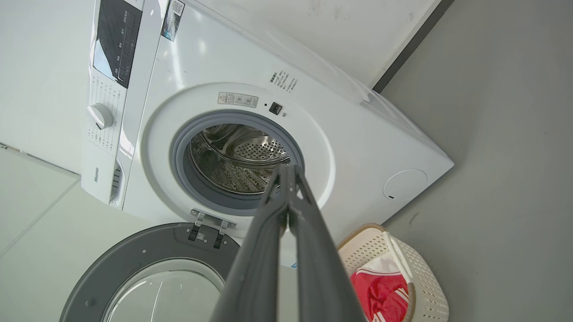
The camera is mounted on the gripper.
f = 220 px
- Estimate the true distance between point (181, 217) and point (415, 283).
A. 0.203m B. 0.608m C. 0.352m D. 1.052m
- B
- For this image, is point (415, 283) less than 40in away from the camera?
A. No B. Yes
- B
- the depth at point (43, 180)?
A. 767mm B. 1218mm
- B
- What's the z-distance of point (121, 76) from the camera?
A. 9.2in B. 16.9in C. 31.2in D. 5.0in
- B
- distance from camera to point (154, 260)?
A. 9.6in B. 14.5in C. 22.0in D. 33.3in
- C
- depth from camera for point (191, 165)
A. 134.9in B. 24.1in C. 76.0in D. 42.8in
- B
